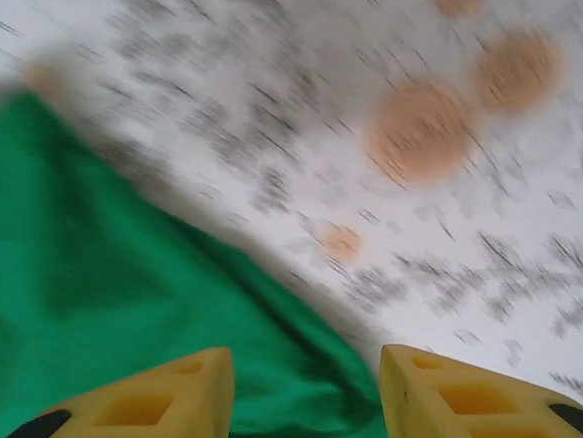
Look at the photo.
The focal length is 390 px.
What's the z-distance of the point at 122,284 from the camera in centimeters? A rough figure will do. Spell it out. Fifteen centimetres.
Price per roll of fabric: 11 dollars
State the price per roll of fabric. 11 dollars
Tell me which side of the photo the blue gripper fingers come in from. The gripper fingers are yellow, not blue, and they come in from the bottom.
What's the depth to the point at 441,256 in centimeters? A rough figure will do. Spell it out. Fifteen centimetres.
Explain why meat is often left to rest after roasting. Resting lets the juices settle back through the meat, so less runs out when it is cut.
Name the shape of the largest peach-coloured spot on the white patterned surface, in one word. Circle
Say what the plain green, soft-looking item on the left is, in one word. Cloth
